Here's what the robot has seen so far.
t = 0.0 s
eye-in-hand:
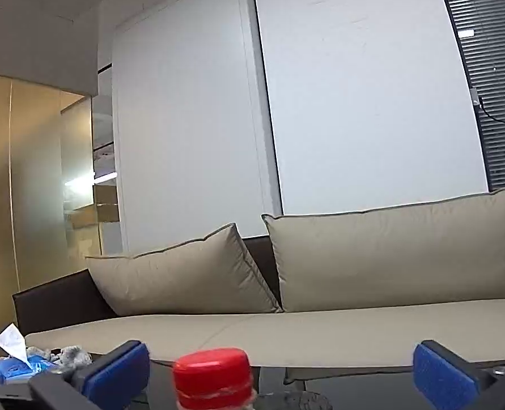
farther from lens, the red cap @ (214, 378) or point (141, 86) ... point (141, 86)
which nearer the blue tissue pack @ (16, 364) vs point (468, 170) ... the blue tissue pack @ (16, 364)
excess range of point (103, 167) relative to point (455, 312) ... 9.1 ft
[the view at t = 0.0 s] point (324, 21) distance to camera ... 6.3 ft
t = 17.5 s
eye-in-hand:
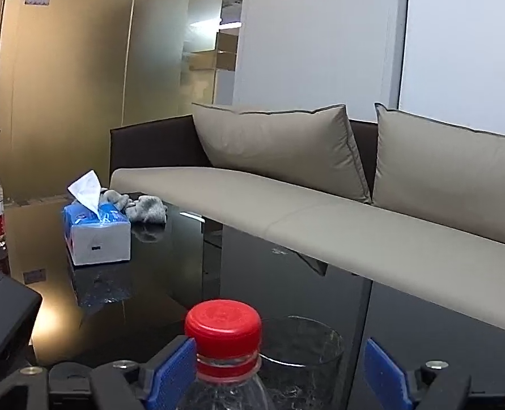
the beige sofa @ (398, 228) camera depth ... 4.1 ft
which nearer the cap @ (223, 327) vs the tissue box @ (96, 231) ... the cap
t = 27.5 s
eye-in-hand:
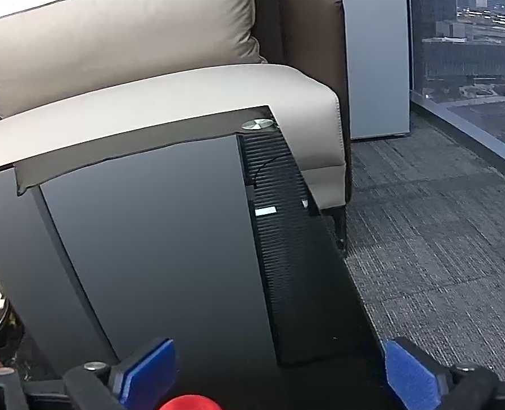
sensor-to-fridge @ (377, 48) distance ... 5.0 ft
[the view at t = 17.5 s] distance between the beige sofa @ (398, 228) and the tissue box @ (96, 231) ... 3.0 ft
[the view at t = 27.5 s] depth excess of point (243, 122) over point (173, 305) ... 1.0 ft
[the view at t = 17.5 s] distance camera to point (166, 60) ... 11.6 ft
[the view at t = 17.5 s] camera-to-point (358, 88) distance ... 6.3 ft
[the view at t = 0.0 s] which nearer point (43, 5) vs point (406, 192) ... point (406, 192)
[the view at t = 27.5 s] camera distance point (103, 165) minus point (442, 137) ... -3.8 ft
